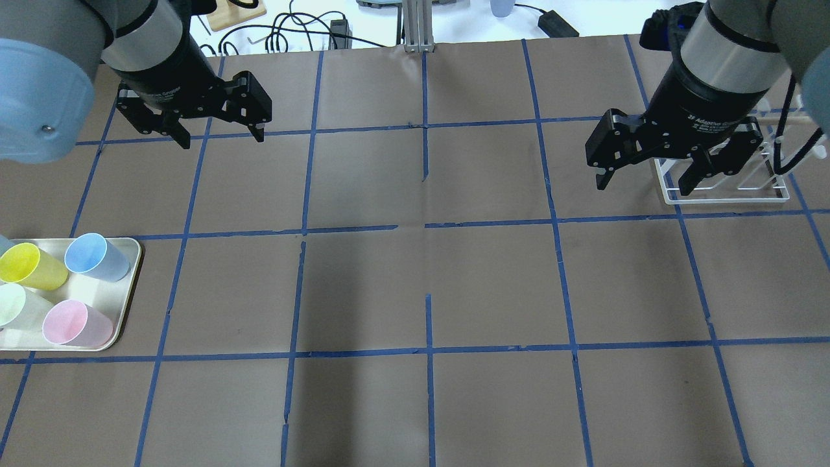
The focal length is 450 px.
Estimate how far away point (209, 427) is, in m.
0.751
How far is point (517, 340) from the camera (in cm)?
78.6
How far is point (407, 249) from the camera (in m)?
0.864
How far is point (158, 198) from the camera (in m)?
0.946
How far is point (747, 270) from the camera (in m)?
0.813
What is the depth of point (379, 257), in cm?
86.5
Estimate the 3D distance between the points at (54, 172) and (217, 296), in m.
0.508
